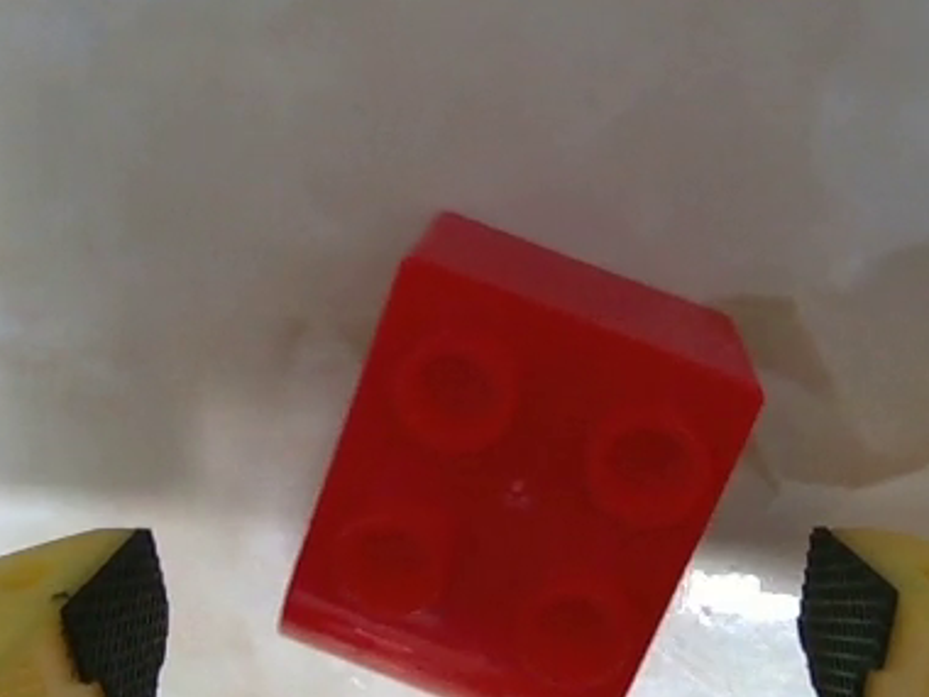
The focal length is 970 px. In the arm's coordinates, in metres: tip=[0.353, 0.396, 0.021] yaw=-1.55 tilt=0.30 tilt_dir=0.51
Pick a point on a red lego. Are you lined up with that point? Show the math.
Red lego: pixel (526, 478)
Spot straight below the gripper: (486, 576)
Gap right in the image ~ 0.005 m
Gap up in the image ~ 0.016 m
Image right, in the arm's axes = (cos(yaw), sin(yaw)) = (cos(-1.55), sin(-1.55)) = (0.021, -1.000)
Image up, in the arm's axes = (-sin(yaw), cos(yaw)) = (1.000, 0.021)
Move = gap right * image right + gap up * image up = 0.005 * (0.021, -1.000) + 0.016 * (1.000, 0.021) = (0.016, -0.005) m
Goal = tip + move = (0.353, 0.396) + (0.016, -0.005) = (0.369, 0.391) m
Distance to move = sqrt(0.016**2 + (-0.005)**2) = 0.017 m
Lined up (within 0.02 m)? 0.017 < 0.02, so yes
